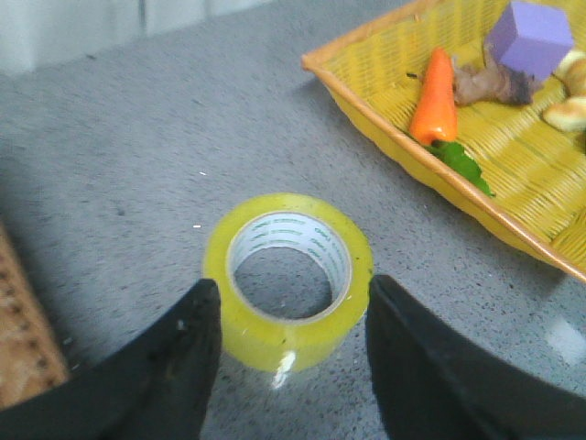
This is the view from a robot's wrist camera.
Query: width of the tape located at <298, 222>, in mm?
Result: 106 mm
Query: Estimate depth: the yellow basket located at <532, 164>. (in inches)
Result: 17 in
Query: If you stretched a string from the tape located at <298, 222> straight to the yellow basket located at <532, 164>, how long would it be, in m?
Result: 0.26 m
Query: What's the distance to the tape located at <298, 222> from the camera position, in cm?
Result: 32 cm
